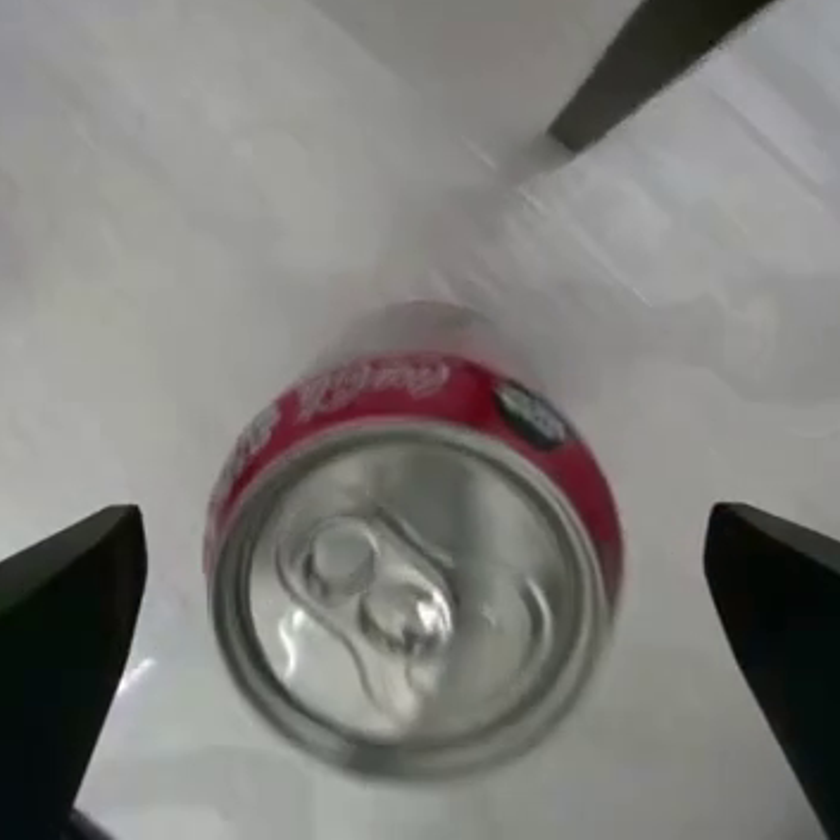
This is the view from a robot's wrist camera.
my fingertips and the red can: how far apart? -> ~0.007 m
